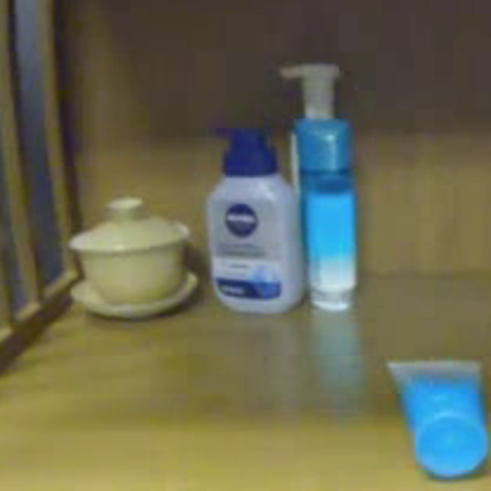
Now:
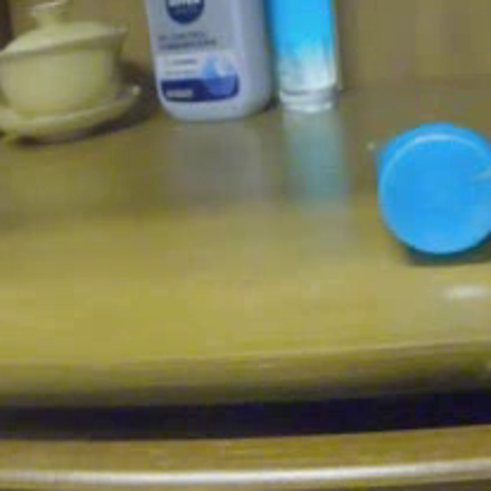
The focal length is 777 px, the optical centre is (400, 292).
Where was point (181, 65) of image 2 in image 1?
[235, 268]
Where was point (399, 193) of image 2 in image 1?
[424, 436]
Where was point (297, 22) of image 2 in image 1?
[326, 235]
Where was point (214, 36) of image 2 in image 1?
[263, 249]
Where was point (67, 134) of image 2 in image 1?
[139, 317]
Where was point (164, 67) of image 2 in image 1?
[221, 267]
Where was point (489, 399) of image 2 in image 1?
out of view
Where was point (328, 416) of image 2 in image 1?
out of view
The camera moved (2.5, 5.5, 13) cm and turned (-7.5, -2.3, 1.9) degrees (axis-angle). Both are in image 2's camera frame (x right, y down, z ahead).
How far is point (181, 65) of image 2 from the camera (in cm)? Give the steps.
Same point in image 1: (235, 268)
Lens distortion: too large to triangulate
Depth by eye ≈ 39.1 cm
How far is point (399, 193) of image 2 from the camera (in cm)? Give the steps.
Same point in image 1: (424, 436)
Lens distortion: too large to triangulate
Depth by eye ≈ 18.6 cm
